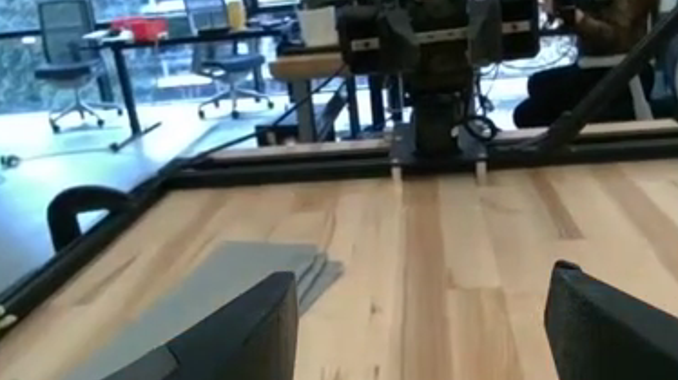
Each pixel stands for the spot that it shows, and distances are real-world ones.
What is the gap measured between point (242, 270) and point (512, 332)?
0.779 feet

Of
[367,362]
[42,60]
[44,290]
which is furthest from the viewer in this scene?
[42,60]

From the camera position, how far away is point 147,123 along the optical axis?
14.742 ft

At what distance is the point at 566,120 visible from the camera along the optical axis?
2.397ft

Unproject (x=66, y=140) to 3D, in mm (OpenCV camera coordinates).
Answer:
(-1971, -361, 4322)

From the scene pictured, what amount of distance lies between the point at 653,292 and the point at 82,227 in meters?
0.61

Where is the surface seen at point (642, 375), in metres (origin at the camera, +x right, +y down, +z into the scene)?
(0.039, 0.024, 0.073)

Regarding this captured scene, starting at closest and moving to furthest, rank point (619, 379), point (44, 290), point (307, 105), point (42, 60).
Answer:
point (619, 379) < point (44, 290) < point (307, 105) < point (42, 60)

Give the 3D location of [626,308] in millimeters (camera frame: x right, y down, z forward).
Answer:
(42, 17, 83)

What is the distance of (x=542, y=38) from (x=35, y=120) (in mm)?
3815

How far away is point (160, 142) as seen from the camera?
4.03 meters

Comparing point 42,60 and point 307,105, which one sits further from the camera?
point 42,60

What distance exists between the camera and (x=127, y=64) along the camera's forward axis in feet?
14.40

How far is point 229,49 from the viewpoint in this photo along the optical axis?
430.4 cm

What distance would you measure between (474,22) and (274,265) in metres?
0.30

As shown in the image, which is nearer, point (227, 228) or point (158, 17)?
point (227, 228)

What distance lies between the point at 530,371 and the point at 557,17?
203.4 centimetres

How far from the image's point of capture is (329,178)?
0.78m

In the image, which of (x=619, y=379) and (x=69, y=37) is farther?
(x=69, y=37)

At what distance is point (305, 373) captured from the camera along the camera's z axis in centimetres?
40.1

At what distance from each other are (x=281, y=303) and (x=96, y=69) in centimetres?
482.0

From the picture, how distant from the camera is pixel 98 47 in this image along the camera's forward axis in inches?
168.91

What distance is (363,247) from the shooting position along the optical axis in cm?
57.7
